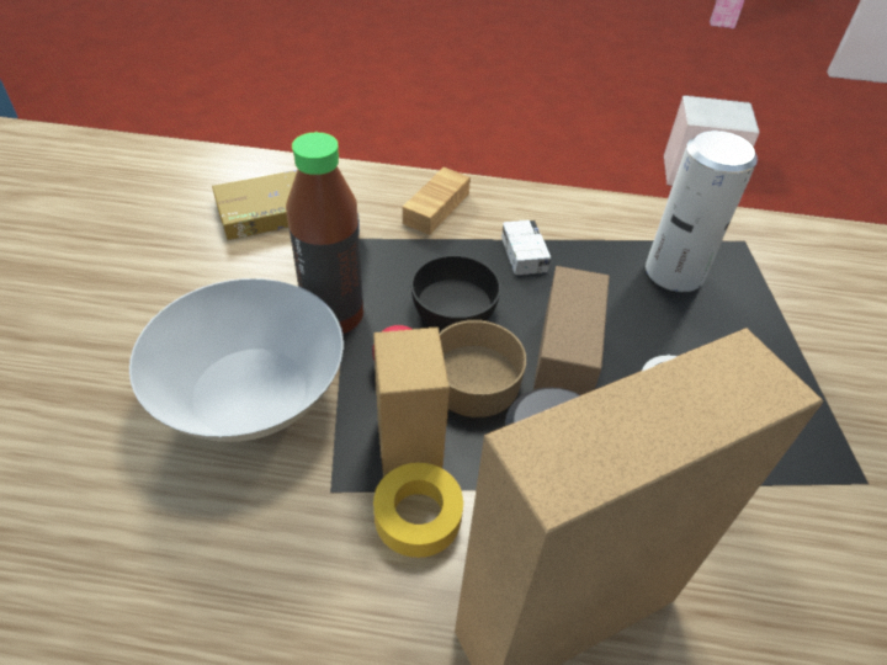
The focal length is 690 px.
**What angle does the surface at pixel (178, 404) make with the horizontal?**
52 deg

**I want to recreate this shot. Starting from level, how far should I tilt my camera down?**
48 deg

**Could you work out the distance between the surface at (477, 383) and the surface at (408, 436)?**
10.7 cm

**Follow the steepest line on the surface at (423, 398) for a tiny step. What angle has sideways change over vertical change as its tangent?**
0 deg

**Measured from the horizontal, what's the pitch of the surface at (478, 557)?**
90 deg

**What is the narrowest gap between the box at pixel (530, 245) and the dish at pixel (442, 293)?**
3.3 cm

